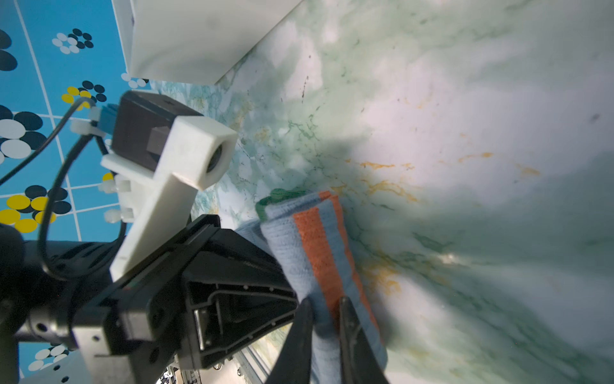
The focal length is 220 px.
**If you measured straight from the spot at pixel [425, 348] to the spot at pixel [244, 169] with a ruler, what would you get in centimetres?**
Straight line: 19 centimetres.

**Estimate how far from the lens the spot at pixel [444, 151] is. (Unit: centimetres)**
Approximately 8 centimetres.

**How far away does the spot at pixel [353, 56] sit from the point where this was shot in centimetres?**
About 10 centimetres.

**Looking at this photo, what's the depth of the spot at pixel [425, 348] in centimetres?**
10 centimetres from the camera.

